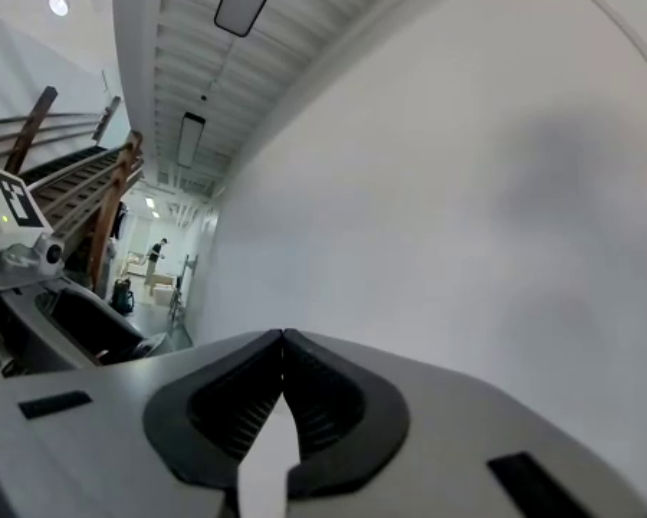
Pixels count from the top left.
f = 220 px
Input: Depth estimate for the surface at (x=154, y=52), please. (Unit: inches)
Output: The camera is 35.0 inches from the surface at (x=154, y=52).
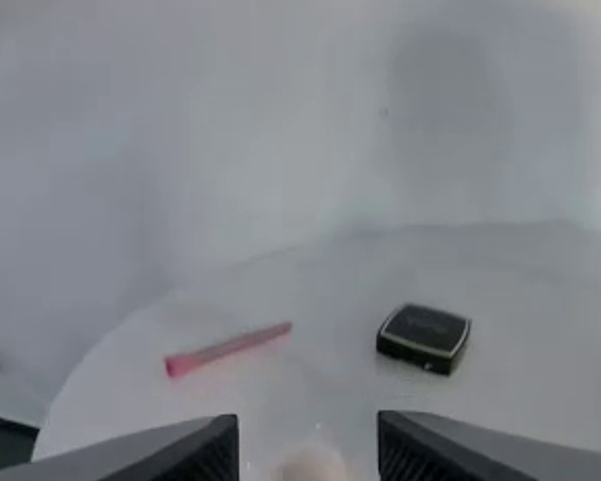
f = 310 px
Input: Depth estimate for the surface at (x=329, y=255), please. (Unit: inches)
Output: The camera is 19.5 inches from the surface at (x=329, y=255).
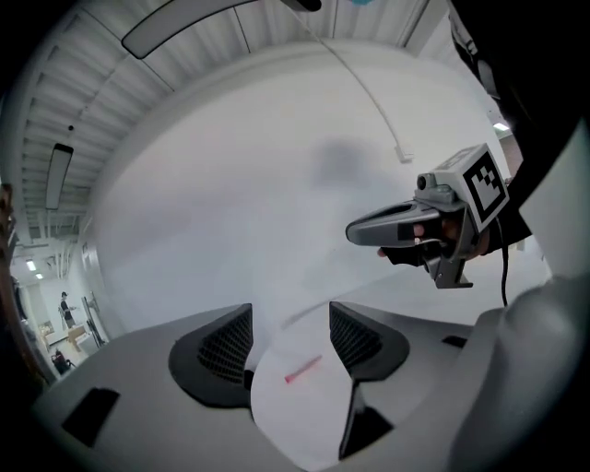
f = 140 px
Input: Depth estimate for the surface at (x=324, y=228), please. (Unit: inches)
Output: The camera is 24.1 inches from the surface at (x=324, y=228).
